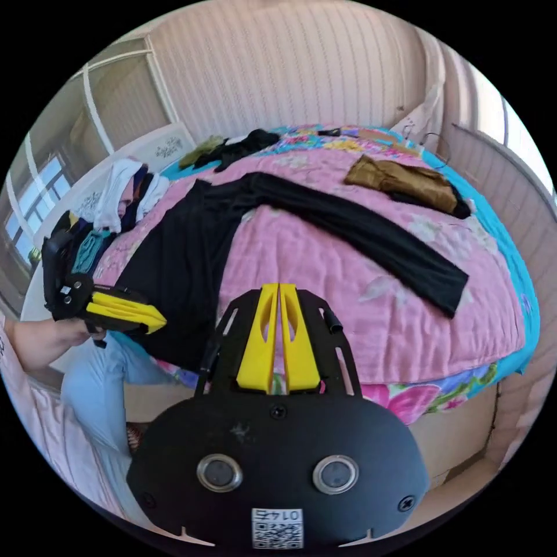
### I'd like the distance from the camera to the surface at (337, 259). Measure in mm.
233 millimetres

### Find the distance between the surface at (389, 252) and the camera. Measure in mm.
215 millimetres

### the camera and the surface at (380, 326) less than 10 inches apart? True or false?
true

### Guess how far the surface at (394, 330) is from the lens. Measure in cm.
16.6 centimetres

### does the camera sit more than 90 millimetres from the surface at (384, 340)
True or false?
true

